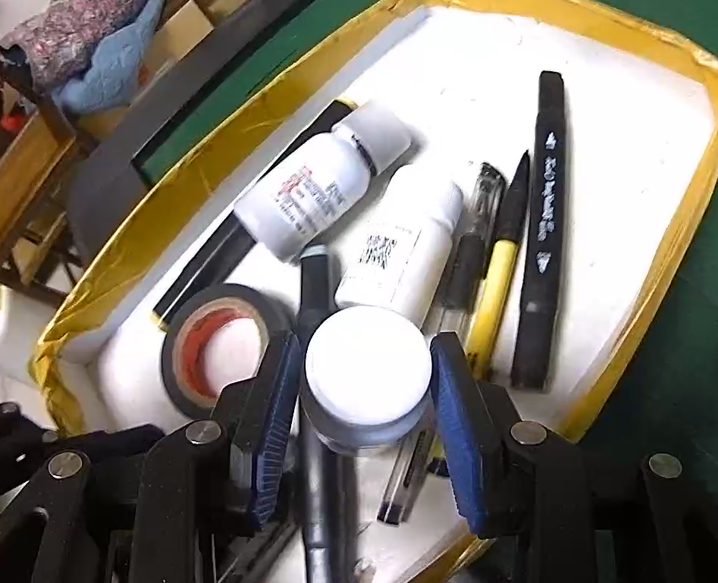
Locate the yellow pen with one point. (x=493, y=286)
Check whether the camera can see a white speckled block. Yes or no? no
Range to the black tape roll? Say it as you would aloud. seventeen centimetres
